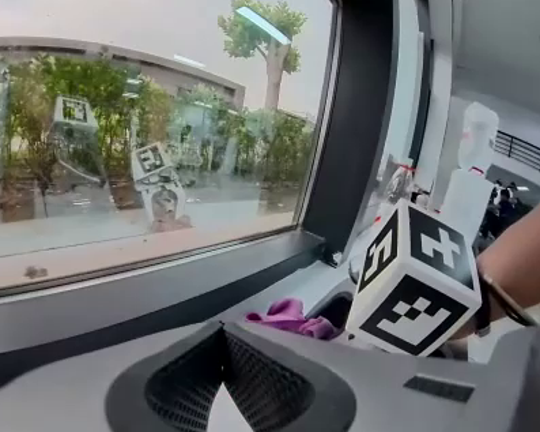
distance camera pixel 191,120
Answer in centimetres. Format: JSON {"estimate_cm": 23.0}
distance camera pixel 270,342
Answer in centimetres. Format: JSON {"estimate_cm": 8.2}
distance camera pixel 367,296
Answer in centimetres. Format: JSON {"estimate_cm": 12.6}
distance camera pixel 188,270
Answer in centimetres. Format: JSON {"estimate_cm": 24.3}
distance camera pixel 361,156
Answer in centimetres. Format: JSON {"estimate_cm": 41.3}
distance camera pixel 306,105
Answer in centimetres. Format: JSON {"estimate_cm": 40.5}
